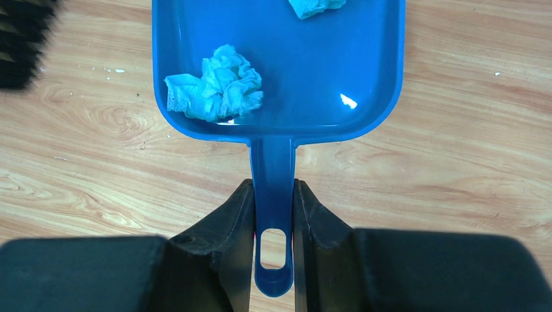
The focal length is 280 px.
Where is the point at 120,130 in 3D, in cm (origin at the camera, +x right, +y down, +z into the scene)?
(-14.4, -2.2, 26.1)

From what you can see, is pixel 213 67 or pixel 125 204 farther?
pixel 125 204

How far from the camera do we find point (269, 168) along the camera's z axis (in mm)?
127

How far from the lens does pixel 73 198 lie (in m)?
0.27

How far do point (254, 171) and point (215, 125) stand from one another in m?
0.03

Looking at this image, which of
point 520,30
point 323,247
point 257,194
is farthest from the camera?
point 520,30

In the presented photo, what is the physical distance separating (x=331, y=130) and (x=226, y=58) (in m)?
0.06

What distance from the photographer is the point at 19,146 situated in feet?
0.89

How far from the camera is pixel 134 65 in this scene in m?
0.26

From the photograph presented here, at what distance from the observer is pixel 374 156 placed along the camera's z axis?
0.24m

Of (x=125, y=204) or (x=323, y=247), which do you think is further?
(x=125, y=204)

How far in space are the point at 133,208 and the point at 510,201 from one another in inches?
12.89

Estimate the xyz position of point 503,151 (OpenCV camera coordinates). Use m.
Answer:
(0.190, -0.003, 0.228)

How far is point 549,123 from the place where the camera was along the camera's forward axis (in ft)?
0.74

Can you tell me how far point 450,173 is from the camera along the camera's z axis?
0.23m

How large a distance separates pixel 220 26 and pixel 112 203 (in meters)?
0.21

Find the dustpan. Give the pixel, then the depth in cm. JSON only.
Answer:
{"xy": [326, 65], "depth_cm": 13.6}

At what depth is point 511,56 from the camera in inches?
8.96
